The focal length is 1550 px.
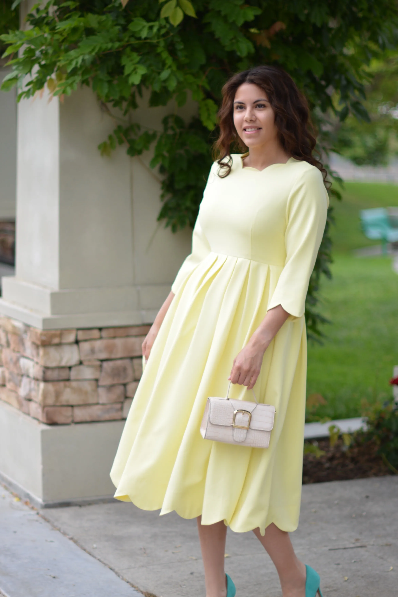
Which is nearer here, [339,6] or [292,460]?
[292,460]

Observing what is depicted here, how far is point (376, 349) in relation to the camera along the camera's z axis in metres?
17.5

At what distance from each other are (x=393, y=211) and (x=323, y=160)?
37.9m

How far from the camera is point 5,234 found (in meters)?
21.0

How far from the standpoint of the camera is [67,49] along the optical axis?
7383mm

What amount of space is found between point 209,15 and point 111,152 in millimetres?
1106

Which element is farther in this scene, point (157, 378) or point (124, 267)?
point (124, 267)

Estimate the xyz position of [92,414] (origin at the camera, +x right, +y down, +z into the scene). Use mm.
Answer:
(-554, 602, 8042)

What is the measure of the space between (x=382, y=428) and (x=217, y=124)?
13.5 ft

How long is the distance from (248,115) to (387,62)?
1782 cm

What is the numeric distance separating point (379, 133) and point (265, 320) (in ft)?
136

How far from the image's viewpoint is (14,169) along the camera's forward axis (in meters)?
21.5

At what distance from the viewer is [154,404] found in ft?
17.4

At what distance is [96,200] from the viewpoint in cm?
804

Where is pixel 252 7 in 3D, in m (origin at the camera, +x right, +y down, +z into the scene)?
(0.25, -1.34, 7.14)

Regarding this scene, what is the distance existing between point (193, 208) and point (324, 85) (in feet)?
3.56

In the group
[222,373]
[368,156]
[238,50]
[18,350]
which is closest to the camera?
[222,373]

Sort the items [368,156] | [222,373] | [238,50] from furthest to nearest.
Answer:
[368,156], [238,50], [222,373]

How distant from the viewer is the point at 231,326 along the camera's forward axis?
5142 mm

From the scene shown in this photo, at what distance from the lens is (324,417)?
1081cm

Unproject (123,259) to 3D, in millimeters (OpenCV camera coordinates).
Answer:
(-400, -205, 8229)

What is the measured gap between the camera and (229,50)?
7.28 metres

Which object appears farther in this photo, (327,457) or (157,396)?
(327,457)
